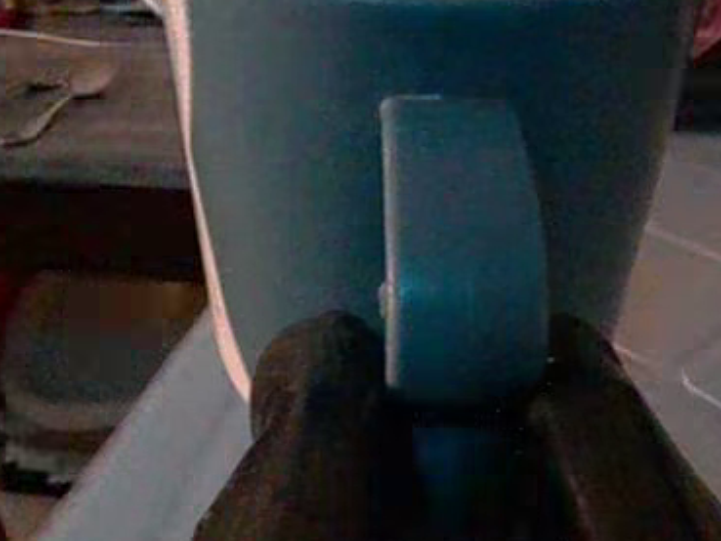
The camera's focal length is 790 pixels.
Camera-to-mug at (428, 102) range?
3.4 in
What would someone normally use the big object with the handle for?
It is normally used for holding drinks such as coffee or tea.
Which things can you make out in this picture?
I can see a blue mug with a handle, two dark gripper fingers, a spoon-like utensil on a surface at the left, and a pale surface with light lines at the right.
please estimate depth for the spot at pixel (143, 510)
8.3 in
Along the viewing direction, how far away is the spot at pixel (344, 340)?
3.4 in
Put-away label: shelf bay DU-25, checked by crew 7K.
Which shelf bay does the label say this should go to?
Shelf bay DU-25
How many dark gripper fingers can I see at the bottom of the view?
There are two dark gripper fingers.
